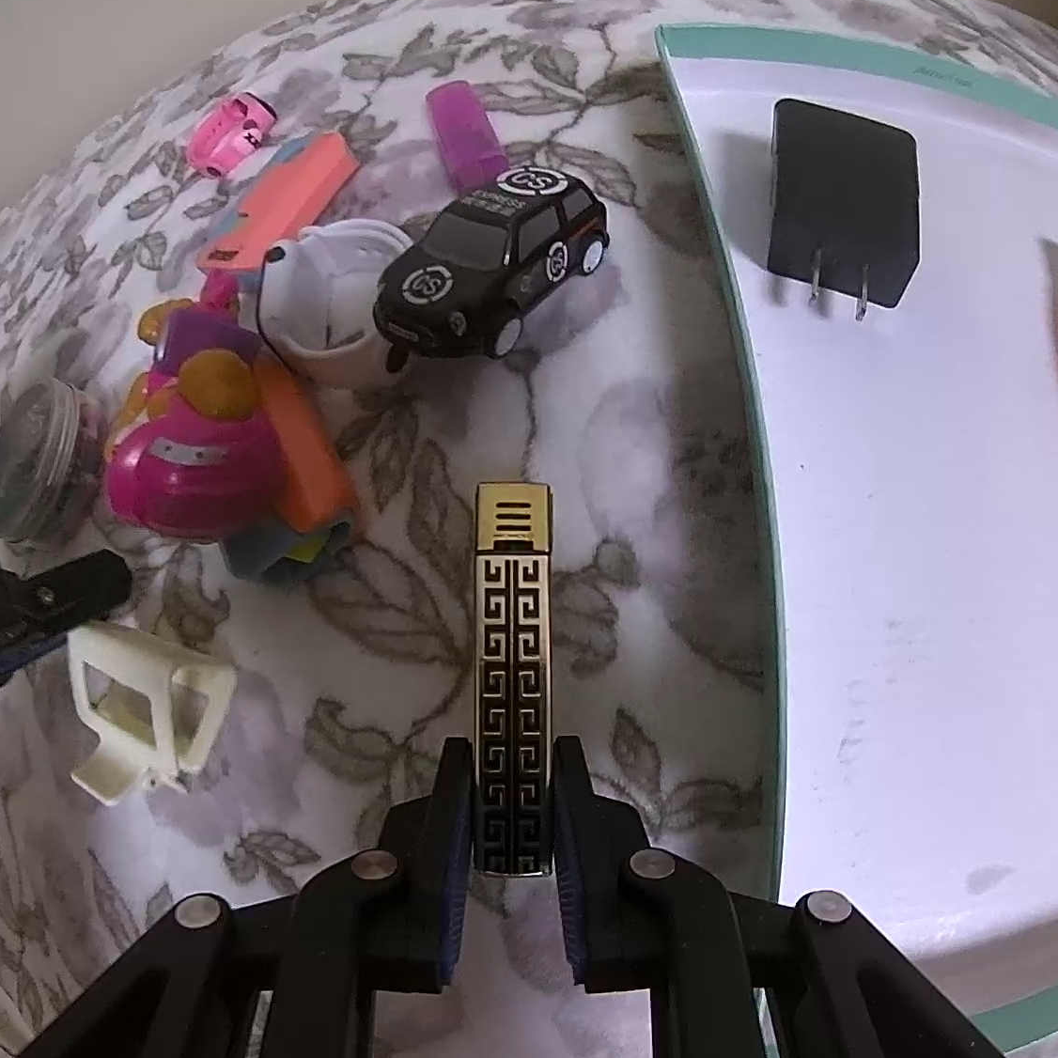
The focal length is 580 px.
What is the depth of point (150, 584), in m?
0.170
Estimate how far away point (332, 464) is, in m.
0.139
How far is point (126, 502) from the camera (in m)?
0.102
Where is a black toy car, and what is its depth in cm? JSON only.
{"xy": [502, 248], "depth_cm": 11.2}
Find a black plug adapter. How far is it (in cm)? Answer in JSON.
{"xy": [847, 231], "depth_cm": 9.6}
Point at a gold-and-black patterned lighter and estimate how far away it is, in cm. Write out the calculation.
Pixel: (512, 549)
Opposite edges: (512, 875), (514, 483)
Apparent size = √((514 - 512)² + (875 - 483)²) = 392 px
Actual size ≈ 8.0 cm
Distance = focal length · actual size / apparent size = 580 · 8.0 / 392 = 11.8 cm
